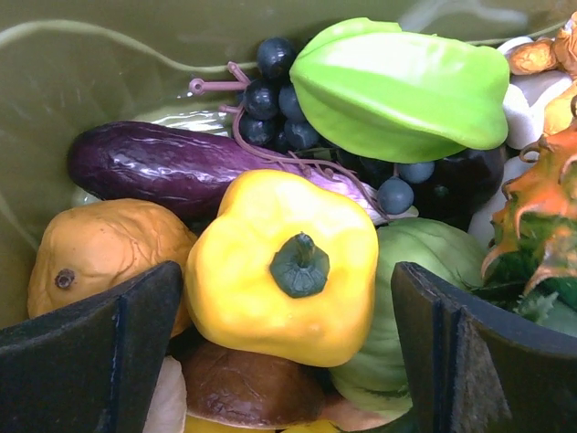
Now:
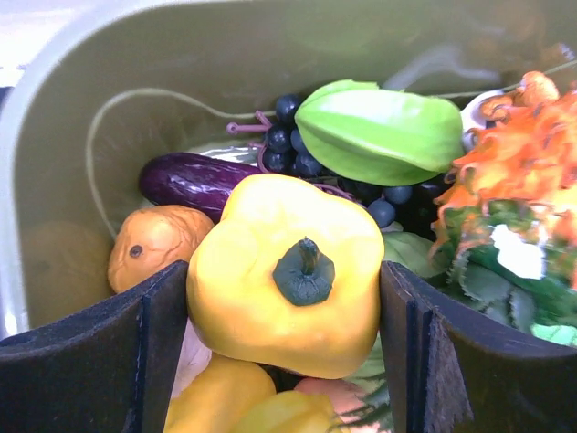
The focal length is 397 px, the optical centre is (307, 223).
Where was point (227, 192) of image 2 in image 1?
[197, 177]
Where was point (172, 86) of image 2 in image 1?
[104, 21]
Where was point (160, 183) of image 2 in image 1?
[98, 166]
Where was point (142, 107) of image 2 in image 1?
[59, 54]
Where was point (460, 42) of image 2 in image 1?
out of view
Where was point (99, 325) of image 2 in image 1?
on the gripper
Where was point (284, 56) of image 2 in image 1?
out of view
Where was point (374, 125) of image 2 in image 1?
[404, 85]
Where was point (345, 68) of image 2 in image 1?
[353, 2]
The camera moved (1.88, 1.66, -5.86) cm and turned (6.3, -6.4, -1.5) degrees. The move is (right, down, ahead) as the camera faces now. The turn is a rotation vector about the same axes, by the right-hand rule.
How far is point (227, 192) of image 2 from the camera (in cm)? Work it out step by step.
Same point in image 1: (197, 177)
Lens distortion: small
Corrected for the turn = (197, 177) rotated by (-6.3, 6.4, 1.5) degrees = (245, 219)
Parallax in y = 219 - 192 = 27 px
Pixels from centre = 219 - 223 = -4 px
Depth = (focal length · move down - pixels from centre · move ahead) / parallax = (397 · 1.66 - (-4) · (-5.86)) / 27 = (659.02 - 23.44) / 27 = 635.58 / 27 = 23.5 cm
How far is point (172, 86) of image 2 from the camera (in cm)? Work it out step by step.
Same point in image 1: (104, 21)
Lens distortion: small
Corrected for the turn = (104, 21) rotated by (-6.3, 6.4, 1.5) degrees = (169, 77)
Parallax in y = 77 - 86 = -9 px, too small to triangulate
Depth by eye ≈ 20.0 cm
